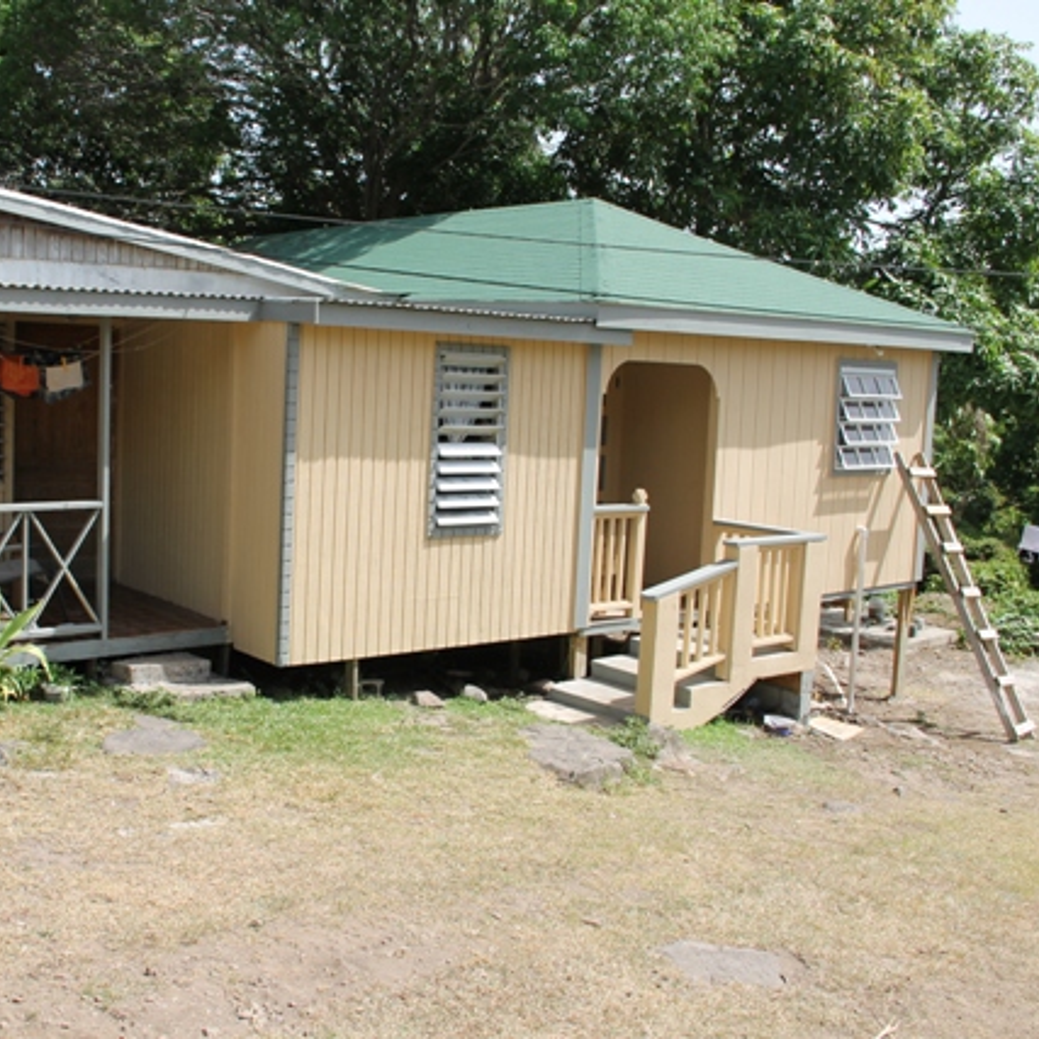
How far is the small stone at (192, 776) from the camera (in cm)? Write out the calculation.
Edges: (167, 775), (218, 778)
Actual size ≈ 28.6 cm
Apparent size = √((218 − 167)² + (778 − 775)²) = 51 px
Focal length ≈ 1330 px
Depth = focal length × actual size / apparent size = 1330 × 28.6 / 51 = 745.8 cm
